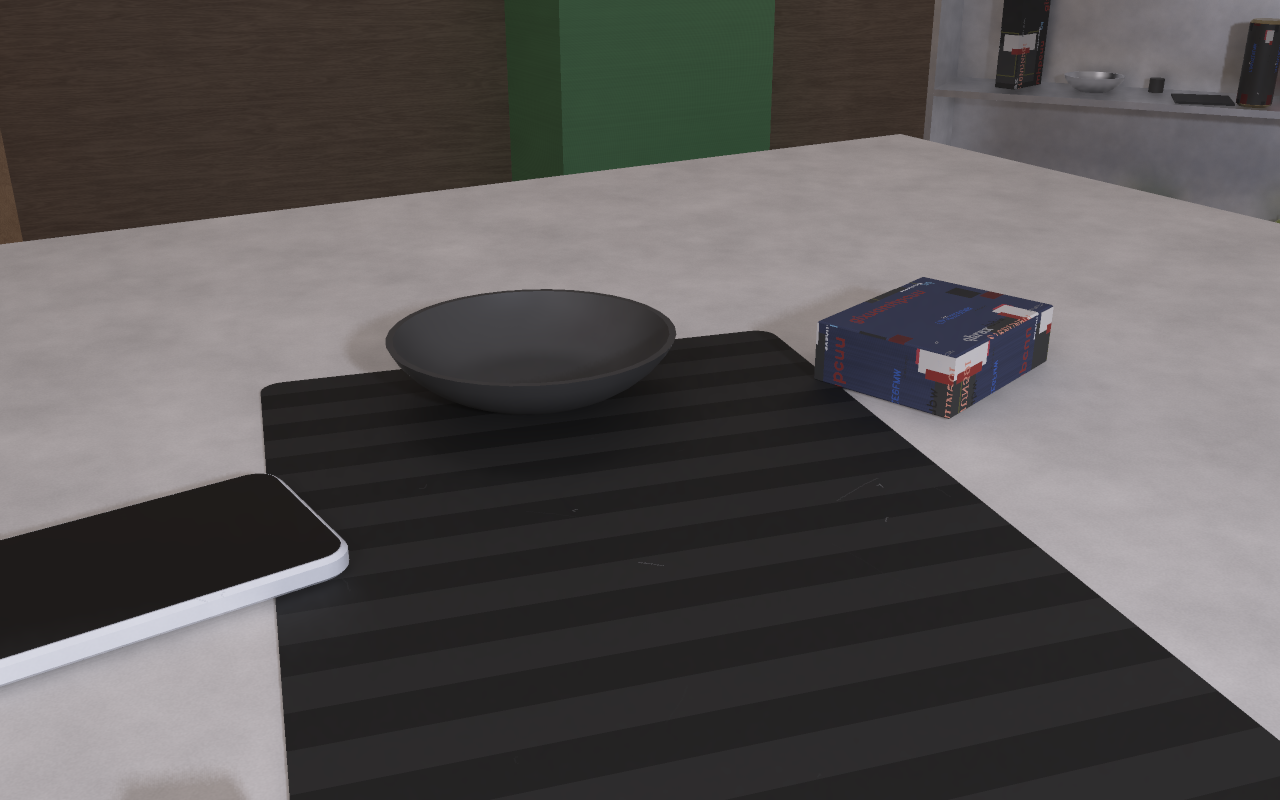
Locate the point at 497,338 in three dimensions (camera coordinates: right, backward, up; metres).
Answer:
(-0.066, -0.568, 0.028)

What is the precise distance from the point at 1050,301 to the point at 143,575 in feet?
1.55

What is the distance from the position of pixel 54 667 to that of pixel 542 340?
277mm

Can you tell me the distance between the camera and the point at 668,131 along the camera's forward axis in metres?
2.92

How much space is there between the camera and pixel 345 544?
39.3 cm

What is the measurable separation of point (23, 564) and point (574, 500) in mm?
177

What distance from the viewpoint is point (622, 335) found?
558 millimetres

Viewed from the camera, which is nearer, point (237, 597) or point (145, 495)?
point (237, 597)

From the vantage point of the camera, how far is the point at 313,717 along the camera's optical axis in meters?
0.32

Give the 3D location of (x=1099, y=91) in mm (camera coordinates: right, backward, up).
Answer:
(788, -2106, 529)

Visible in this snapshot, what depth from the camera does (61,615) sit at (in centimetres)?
35.3

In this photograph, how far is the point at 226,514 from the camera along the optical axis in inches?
16.15

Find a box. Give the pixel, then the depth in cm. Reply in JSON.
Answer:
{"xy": [933, 345], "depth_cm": 50.3}

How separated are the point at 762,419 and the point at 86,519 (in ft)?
0.83

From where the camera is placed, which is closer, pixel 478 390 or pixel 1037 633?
pixel 1037 633

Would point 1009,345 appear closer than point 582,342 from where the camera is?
Yes

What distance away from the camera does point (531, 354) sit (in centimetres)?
56.3

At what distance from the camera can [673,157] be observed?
2.95 m
